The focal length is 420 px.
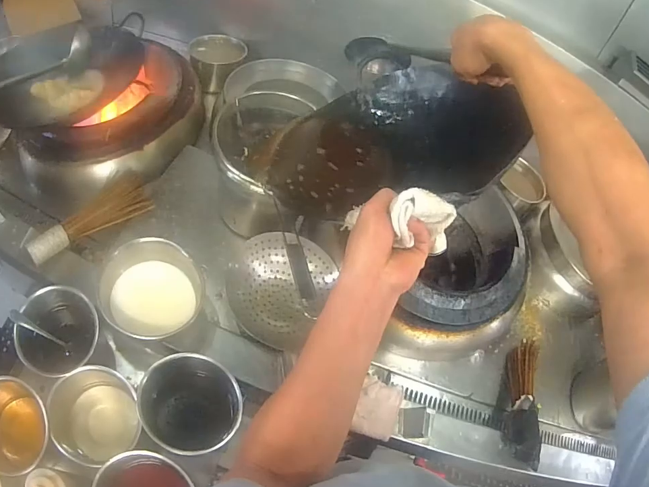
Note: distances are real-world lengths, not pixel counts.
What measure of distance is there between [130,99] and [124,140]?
0.281 meters

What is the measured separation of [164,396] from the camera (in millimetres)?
603

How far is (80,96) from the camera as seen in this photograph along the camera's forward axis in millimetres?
813

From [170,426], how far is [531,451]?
0.679m

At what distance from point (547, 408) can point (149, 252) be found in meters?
0.947

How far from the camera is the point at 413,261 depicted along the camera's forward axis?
0.397 m

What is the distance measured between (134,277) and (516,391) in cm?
82.1

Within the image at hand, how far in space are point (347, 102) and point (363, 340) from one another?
0.570 m

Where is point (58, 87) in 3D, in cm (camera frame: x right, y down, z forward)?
(-63.0, -36.8, 78.2)

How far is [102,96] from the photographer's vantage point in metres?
0.825

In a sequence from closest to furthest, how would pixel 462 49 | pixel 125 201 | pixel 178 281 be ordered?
pixel 462 49, pixel 178 281, pixel 125 201

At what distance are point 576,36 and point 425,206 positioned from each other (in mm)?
931

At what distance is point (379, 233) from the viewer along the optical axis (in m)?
0.386

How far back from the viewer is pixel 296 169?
65.9 cm

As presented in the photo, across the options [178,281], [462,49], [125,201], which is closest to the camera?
[462,49]

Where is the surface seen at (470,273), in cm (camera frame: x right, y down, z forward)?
(36.7, 7.7, 99.7)

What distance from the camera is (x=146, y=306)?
0.679 meters

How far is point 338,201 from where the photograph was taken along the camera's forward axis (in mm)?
636

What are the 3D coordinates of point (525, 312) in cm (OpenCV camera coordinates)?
(50.9, 17.4, 95.6)

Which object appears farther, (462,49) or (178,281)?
(178,281)

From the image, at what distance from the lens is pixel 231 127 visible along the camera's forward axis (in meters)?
0.750
